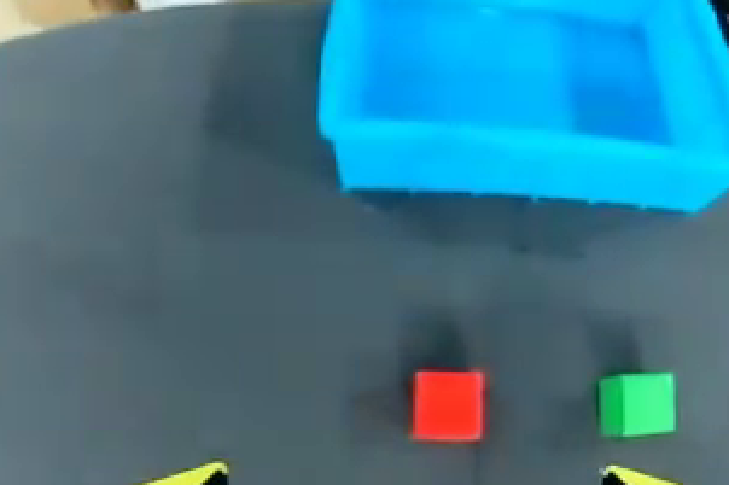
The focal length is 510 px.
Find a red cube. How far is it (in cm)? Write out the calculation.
Pixel: (447, 401)
Edges: (411, 406), (483, 406)
Apparent size = 483 - 411 = 72 px
Actual size: about 3.3 cm
Distance = focal length * actual size / apparent size = 510 * 3.3 / 72 = 23.4 cm
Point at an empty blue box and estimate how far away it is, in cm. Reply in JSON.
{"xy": [539, 162], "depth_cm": 23.7}
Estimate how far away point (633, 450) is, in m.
0.250
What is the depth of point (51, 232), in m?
0.253
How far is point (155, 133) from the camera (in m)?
0.280
